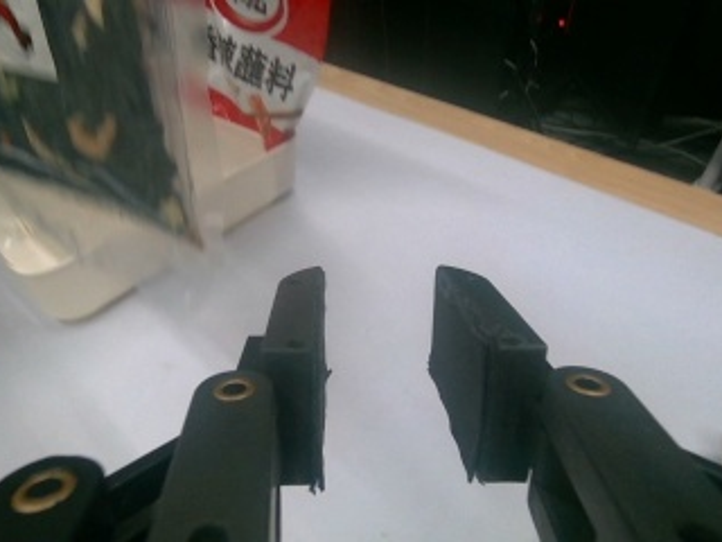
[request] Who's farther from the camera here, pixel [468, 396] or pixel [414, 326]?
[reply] Pixel [414, 326].
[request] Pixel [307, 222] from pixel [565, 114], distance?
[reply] Approx. 188.8 centimeters.
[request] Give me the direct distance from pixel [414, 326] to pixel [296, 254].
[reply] Approx. 10.4 centimeters.
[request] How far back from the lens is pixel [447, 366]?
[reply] Approx. 8.9 centimeters.
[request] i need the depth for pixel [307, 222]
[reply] Approx. 38.2 centimeters.
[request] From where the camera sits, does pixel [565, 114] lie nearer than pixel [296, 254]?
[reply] No.
